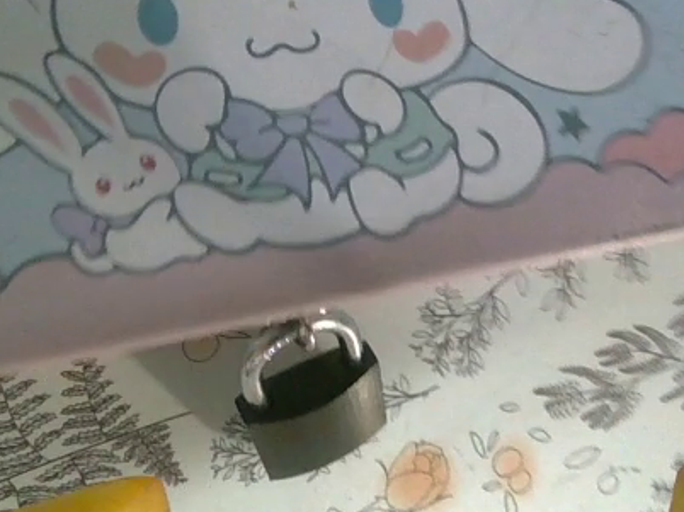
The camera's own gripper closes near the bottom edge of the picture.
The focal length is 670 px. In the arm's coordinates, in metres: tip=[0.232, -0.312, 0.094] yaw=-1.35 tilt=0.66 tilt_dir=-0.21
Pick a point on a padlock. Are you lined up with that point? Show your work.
Padlock: pixel (308, 414)
Spot straight below the gripper: (338, 451)
Gap right in the image ≈ -0.008 m
Gap up in the image ≈ 0.009 m
Image right, in the arm's axes = (cos(yaw), sin(yaw)) = (cos(-1.35), sin(-1.35)) = (0.219, -0.976)
Image up, in the arm's axes = (-sin(yaw), cos(yaw)) = (0.976, 0.219)
Move = gap right × image right + gap up × image up = -0.008 × (0.219, -0.976) + 0.009 × (0.976, 0.219) = (0.007, 0.010) m
Goal = tip + move = (0.232, -0.312) + (0.007, 0.010) = (0.239, -0.302) m
Distance to move = √(0.007² + 0.010²) = 0.012 m
Lined up (within 0.02 m)? 0.012 < 0.02, so yes
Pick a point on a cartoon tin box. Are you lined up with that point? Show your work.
Cartoon tin box: pixel (181, 96)
Spot straight below the gripper: (338, 451)
Gap right in the image ≈ -0.034 m
Gap up in the image ≈ 0.058 m
Image right, in the arm's axes = (cos(yaw), sin(yaw)) = (cos(-1.35), sin(-1.35)) = (0.219, -0.976)
Image up, in the arm's axes = (-sin(yaw), cos(yaw)) = (0.976, 0.219)
Move = gap right × image right + gap up × image up = -0.034 × (0.219, -0.976) + 0.058 × (0.976, 0.219) = (0.049, 0.046) m
Goal = tip + move = (0.232, -0.312) + (0.049, 0.046) = (0.281, -0.266) m
Distance to move = √(0.049² + 0.046²) = 0.067 m
Lined up (within 0.02 m)? 0.067 ≥ 0.02, so no
